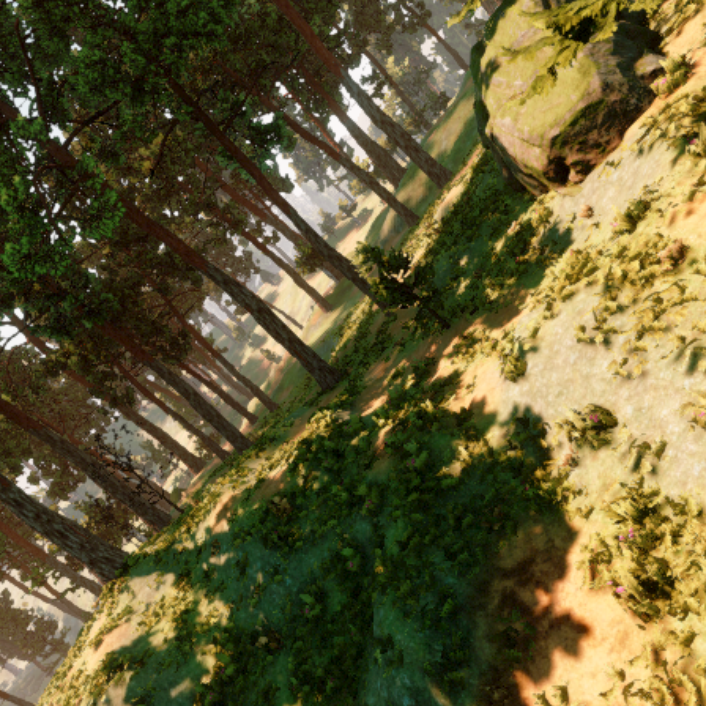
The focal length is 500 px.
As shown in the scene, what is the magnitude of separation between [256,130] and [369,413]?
46.3 ft

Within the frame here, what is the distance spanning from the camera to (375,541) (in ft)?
34.0

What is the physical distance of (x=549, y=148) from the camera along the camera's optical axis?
11.6m

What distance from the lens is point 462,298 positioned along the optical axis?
15.4 m

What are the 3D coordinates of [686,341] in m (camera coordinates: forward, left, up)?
(6.76, -4.29, 0.16)

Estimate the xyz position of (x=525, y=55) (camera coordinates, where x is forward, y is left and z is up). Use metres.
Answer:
(8.28, -2.78, 4.82)

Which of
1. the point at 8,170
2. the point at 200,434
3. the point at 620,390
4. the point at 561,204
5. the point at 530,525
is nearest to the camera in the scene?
the point at 620,390

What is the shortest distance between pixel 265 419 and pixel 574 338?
31.5 meters

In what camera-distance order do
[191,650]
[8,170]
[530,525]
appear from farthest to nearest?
[8,170], [191,650], [530,525]

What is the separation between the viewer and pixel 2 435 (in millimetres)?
51337

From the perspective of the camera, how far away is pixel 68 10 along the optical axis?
1565 centimetres

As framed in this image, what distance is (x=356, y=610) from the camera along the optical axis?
10461 millimetres

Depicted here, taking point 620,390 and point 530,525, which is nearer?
point 620,390

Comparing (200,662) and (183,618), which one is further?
(183,618)

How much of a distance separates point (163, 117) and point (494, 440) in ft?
145

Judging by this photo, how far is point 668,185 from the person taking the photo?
27.2 feet

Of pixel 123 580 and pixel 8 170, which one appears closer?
pixel 8 170

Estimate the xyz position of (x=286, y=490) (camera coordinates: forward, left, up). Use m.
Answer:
(14.19, 1.92, -3.88)

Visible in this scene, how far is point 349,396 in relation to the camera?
1721cm

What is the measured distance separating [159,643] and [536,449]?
38.3 ft

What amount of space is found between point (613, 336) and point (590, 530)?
113 inches

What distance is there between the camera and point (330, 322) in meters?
44.0

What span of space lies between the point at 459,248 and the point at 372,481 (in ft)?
28.2
